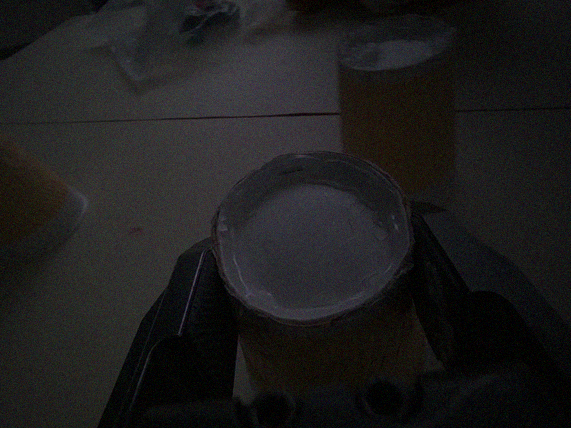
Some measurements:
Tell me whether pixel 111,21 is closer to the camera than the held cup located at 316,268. no
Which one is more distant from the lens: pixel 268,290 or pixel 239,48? pixel 239,48
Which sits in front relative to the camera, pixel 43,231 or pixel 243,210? pixel 243,210
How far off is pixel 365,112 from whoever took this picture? around 0.158 metres
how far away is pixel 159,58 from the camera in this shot around 0.410 metres
